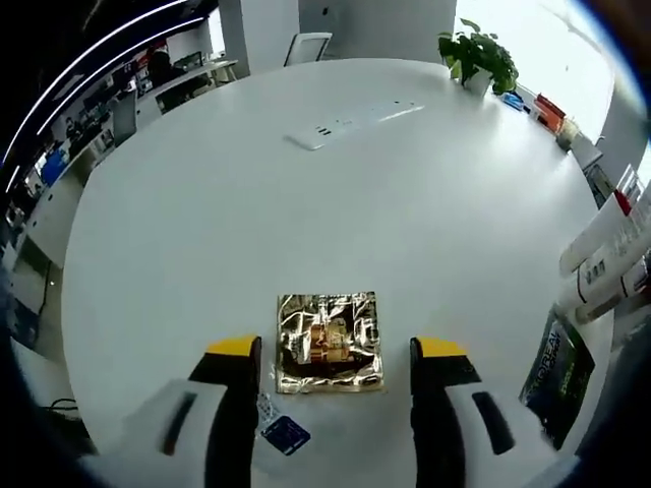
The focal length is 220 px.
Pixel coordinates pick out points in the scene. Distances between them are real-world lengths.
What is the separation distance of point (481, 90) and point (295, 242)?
3.189 ft

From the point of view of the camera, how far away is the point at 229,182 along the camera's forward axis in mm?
205

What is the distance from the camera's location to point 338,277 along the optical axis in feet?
0.481

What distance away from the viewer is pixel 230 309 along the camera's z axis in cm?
13.2

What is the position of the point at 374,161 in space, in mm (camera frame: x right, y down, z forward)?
(49, -90, 220)

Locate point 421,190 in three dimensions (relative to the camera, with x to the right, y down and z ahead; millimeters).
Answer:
(91, -52, 195)

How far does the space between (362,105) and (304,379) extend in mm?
396

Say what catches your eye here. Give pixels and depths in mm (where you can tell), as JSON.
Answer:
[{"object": "white power strip", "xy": [350, 124], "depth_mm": 272}, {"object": "crinkled gold foil packet", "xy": [330, 341], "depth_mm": 121}, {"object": "potted plant", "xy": [479, 56]}, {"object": "small blue-and-white tag", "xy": [282, 433]}, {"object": "round white table", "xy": [304, 203], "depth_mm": 185}, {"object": "dark green sachet", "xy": [556, 379]}]

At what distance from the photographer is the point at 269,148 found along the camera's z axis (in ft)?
0.781

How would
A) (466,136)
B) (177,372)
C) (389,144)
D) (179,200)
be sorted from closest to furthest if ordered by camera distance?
(177,372) < (179,200) < (389,144) < (466,136)

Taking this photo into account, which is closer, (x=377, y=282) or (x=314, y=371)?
(x=314, y=371)

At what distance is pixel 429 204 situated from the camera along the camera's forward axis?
0.185 m

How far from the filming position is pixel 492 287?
0.450 ft

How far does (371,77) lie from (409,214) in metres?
0.537

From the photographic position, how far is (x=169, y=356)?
4.24 inches

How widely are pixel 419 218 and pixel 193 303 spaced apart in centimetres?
19.7

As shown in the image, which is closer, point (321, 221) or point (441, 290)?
point (441, 290)

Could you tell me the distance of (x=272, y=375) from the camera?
10.9 cm
